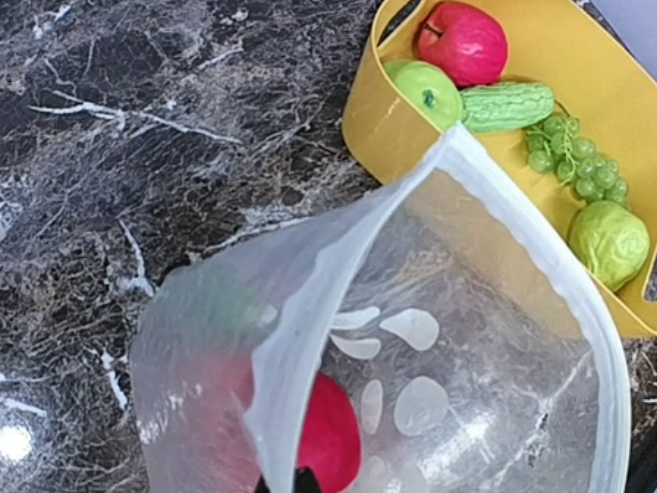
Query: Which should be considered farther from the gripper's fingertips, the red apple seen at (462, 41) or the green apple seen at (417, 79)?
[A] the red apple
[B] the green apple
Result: [A]
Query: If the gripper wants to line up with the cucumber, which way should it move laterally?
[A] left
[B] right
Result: [B]
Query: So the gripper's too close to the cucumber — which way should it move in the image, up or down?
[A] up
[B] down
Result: [B]
